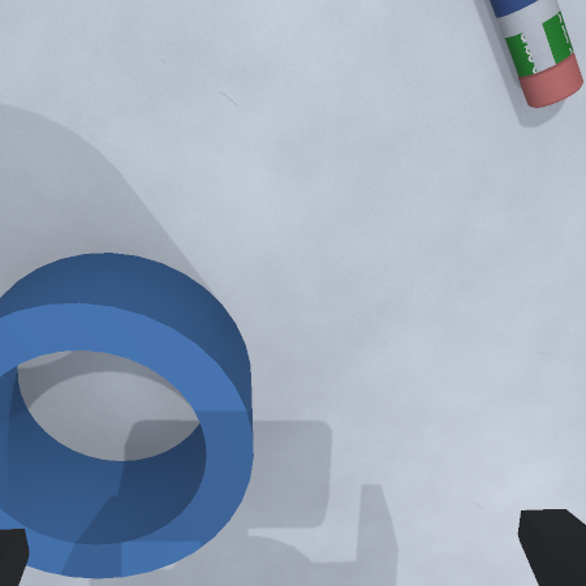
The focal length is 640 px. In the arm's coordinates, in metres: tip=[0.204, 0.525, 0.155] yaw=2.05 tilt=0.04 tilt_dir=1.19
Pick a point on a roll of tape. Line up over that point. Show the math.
Roll of tape: at (67, 485)
Spot straight below the gripper: (256, 260)
Gap right in the picture ≈ -0.076 m
Gap up in the picture ≈ -0.081 m
Picture right, in the arm's axes = (cos(yaw), sin(yaw)) = (cos(2.05), sin(2.05)) = (-0.461, 0.887)
Picture up, in the arm's axes = (-sin(yaw), cos(yaw)) = (-0.887, -0.461)
Move = gap right × picture right + gap up × picture up = -0.076 × (-0.461, 0.887) + (-0.081) × (-0.887, -0.461) = (0.107, -0.030) m
Goal = tip + move = (0.204, 0.525) + (0.107, -0.030) = (0.311, 0.495) m
Length of the move = √(0.107² + (-0.030)²) = 0.111 m
Lined up before the move (within 0.02 m)? 0.111 ≥ 0.02, so no
